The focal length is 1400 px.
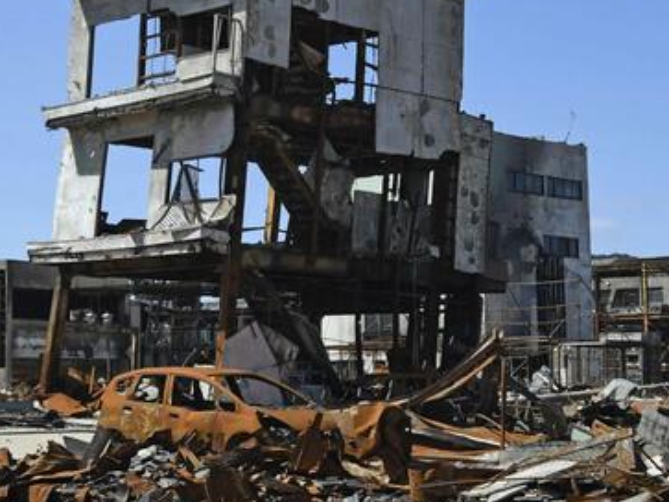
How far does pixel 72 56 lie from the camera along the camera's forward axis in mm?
30389

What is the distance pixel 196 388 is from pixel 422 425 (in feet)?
14.0

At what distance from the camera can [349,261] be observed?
30086 mm

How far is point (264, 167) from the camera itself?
2901 cm

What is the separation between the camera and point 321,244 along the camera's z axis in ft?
98.0

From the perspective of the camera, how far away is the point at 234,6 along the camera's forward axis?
27.2 metres

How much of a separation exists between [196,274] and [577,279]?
817 inches

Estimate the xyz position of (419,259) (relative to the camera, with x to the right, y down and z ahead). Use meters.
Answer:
(1.90, 0.18, 31.56)

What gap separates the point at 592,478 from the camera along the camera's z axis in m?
12.4

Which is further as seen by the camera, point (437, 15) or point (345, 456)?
point (437, 15)

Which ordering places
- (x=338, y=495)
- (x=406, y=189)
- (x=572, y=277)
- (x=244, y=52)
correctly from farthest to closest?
(x=572, y=277)
(x=406, y=189)
(x=244, y=52)
(x=338, y=495)

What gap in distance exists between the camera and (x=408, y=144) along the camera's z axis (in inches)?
1186

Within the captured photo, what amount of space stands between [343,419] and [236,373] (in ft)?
6.67

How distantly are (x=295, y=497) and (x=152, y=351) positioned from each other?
102 ft

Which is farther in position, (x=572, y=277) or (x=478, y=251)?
(x=572, y=277)

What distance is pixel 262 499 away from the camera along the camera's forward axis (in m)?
12.2

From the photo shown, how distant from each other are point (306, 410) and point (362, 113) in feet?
48.7

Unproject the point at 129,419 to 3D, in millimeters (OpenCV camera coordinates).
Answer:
(-2458, 2023, 16724)

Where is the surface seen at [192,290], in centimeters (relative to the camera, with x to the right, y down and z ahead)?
(-345, 96, 3389)

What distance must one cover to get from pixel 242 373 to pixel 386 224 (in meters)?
14.9

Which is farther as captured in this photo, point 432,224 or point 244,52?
point 432,224

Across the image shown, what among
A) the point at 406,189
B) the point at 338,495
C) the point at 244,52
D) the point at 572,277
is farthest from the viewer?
the point at 572,277

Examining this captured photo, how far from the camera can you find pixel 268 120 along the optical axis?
27.8m
